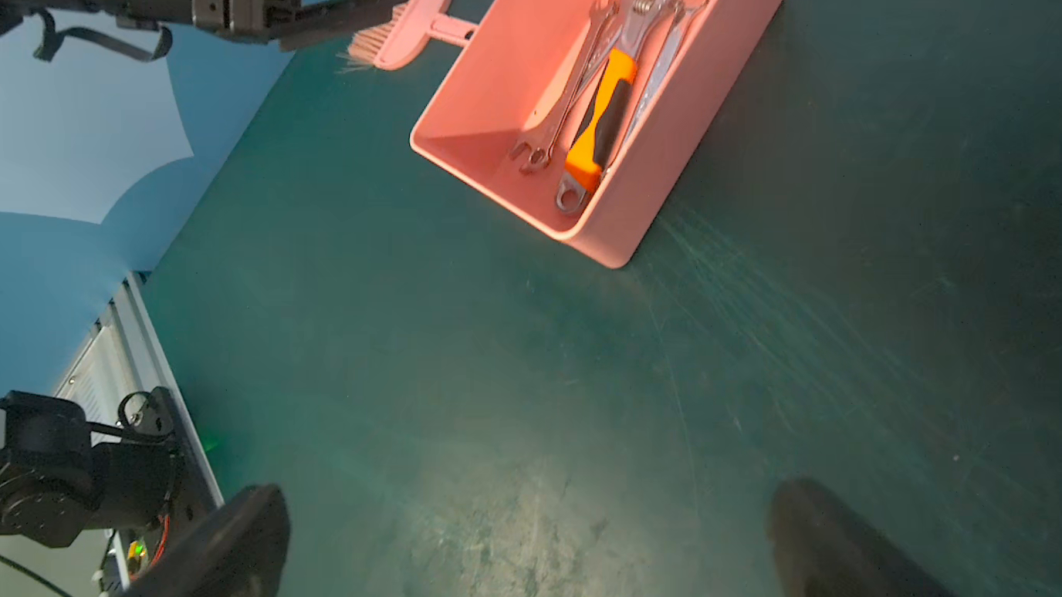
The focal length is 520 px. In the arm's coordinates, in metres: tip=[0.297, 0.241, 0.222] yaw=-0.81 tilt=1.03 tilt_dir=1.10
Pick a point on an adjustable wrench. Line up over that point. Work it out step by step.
Adjustable wrench: pixel (604, 117)
Going straight down, the gripper lands at: (721, 530)
Offset right in the picture ~ -0.033 m
Offset up in the picture ~ 0.236 m
Picture right, in the arm's axes = (cos(yaw), sin(yaw)) = (cos(-0.81), sin(-0.81)) = (0.689, -0.724)
Picture up, in the arm's axes = (-sin(yaw), cos(yaw)) = (0.724, 0.689)
Move = offset right * picture right + offset up * picture up = -0.033 * (0.689, -0.724) + 0.236 * (0.724, 0.689) = (0.148, 0.186) m
Goal = tip + move = (0.297, 0.241) + (0.148, 0.186) = (0.445, 0.427) m
Length of the move = sqrt(0.148**2 + 0.186**2) = 0.238 m
Lined up to begin with (within 0.02 m)? 0.238 >= 0.02, so no
